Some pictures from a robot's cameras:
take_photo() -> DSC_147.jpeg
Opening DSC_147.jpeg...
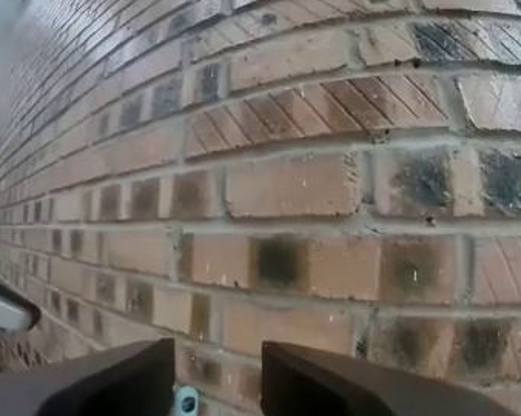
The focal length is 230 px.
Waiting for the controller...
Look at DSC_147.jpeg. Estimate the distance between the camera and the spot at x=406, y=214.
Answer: 15.9 cm.
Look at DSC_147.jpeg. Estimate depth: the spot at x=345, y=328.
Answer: 16.1 cm.
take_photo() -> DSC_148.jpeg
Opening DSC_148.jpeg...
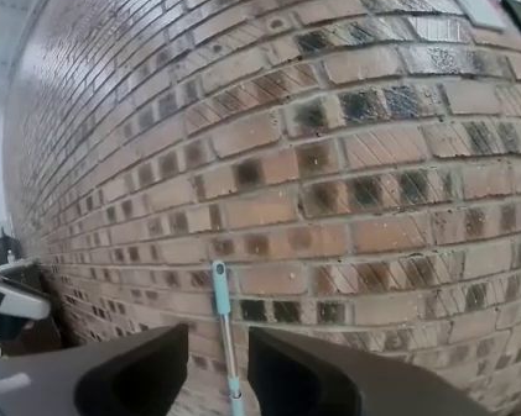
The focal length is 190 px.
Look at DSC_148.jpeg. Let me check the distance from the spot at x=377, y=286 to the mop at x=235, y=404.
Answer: 48.2 cm.
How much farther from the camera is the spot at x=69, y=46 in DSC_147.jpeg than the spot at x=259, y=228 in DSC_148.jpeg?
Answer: 12.9 cm.
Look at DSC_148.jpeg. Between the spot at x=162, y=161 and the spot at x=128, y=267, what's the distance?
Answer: 31.1 cm.
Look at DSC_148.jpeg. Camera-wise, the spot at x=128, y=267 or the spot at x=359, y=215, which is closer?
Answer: The spot at x=359, y=215.
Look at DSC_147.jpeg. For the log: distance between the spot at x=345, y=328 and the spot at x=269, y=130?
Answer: 17.4 cm.
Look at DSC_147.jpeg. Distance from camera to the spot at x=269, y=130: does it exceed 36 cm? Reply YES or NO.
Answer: NO.
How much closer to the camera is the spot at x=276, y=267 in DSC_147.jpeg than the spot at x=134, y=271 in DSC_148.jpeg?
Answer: 21.6 cm.
